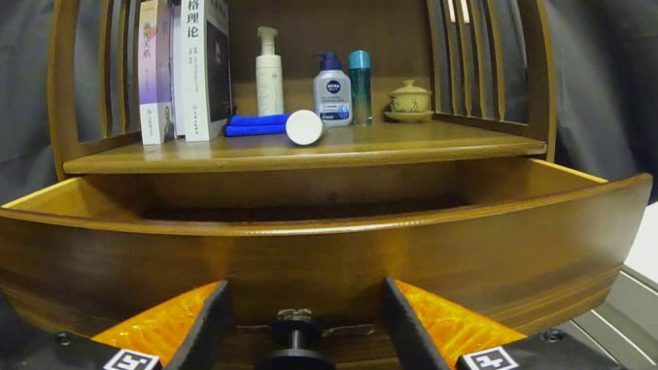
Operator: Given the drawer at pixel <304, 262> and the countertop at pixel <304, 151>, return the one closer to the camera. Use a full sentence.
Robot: Of the drawer at pixel <304, 262> and the countertop at pixel <304, 151>, the shallower in depth is the drawer.
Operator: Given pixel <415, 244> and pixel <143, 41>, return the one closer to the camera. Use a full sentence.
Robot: Of pixel <415, 244> and pixel <143, 41>, the shallower in depth is pixel <415, 244>.
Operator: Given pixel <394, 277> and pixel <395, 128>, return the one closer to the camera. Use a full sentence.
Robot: Of pixel <394, 277> and pixel <395, 128>, the shallower in depth is pixel <394, 277>.
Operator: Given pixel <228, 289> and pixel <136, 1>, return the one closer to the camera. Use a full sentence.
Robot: Of pixel <228, 289> and pixel <136, 1>, the shallower in depth is pixel <228, 289>.
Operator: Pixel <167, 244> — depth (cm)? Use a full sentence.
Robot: The estimated depth of pixel <167, 244> from the camera is 13.4 cm.
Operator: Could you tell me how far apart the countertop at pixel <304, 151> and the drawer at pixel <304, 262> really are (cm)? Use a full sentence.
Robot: distance from the countertop at pixel <304, 151> to the drawer at pixel <304, 262> is roughly 17.5 cm
